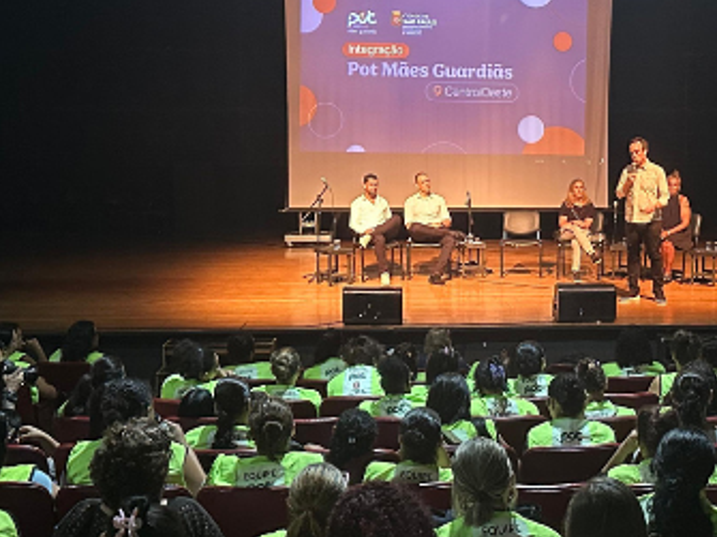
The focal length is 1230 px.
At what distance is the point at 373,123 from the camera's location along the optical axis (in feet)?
42.4

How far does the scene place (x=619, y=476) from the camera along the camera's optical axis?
13.1ft

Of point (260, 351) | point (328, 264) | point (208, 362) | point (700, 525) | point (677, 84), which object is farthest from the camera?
point (677, 84)

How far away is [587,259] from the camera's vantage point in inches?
477

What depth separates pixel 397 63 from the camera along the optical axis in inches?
505

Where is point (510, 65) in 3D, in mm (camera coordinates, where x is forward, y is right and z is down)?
(12777, 1591, -2121)

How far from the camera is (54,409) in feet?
21.8

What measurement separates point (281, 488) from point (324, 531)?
75 centimetres

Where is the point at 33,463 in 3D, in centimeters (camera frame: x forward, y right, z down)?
(458, -118, 71)

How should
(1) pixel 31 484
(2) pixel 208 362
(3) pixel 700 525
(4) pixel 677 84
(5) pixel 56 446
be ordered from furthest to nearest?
(4) pixel 677 84
(2) pixel 208 362
(5) pixel 56 446
(1) pixel 31 484
(3) pixel 700 525

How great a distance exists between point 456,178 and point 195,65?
12.8 ft

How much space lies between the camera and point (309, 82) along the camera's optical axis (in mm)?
12856

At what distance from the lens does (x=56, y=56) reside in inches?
594

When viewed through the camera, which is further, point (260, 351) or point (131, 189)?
point (131, 189)

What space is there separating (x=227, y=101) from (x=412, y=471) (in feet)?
38.2

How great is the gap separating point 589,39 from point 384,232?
3.17 metres

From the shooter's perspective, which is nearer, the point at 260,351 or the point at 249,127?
the point at 260,351

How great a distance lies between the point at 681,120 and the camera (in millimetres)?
15191

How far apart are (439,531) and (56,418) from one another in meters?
2.87

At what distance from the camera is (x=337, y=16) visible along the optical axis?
41.9ft

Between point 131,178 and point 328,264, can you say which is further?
point 131,178

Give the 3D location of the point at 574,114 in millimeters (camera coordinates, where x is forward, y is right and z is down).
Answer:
(12877, 2288, -1629)

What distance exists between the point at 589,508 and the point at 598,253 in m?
9.41
